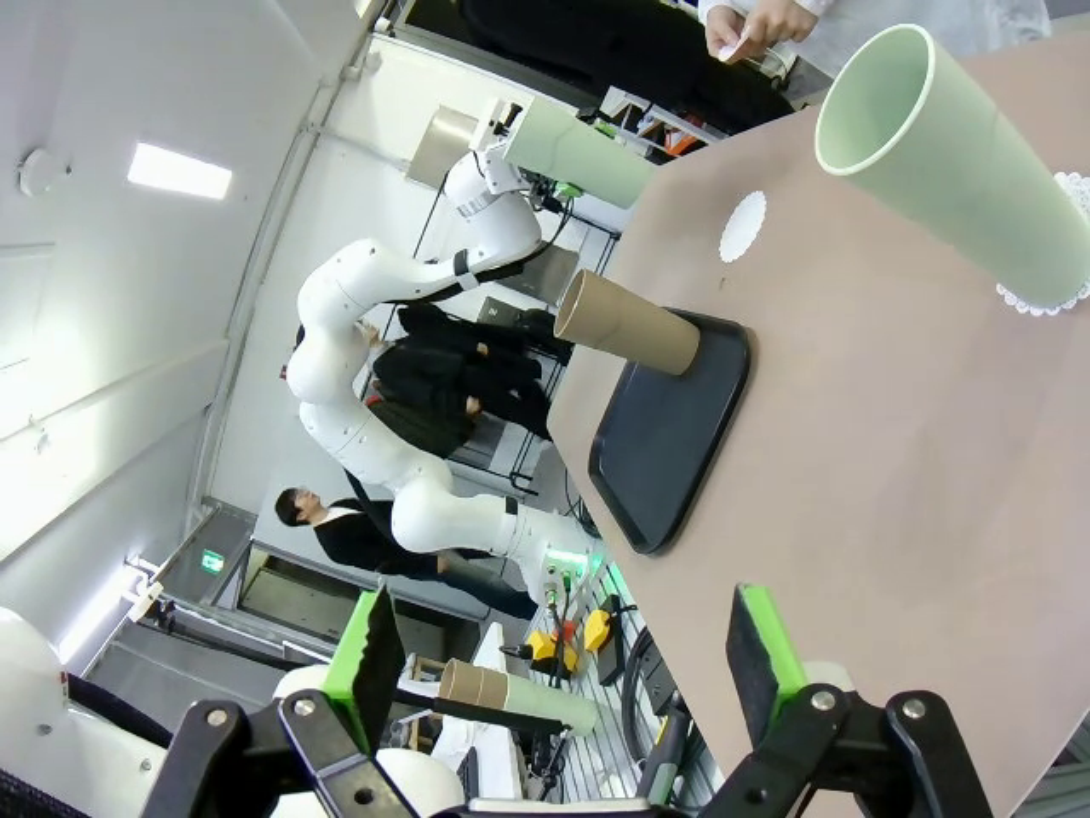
To bring the bare white scalloped coaster @ column 743, row 225 to the horizontal middle of the image, push it to the left.
In camera directions, the bare white scalloped coaster @ column 743, row 225 must be moved to the tan cup @ column 603, row 316 by 17.5cm left, 12.2cm down and 3.7cm back.
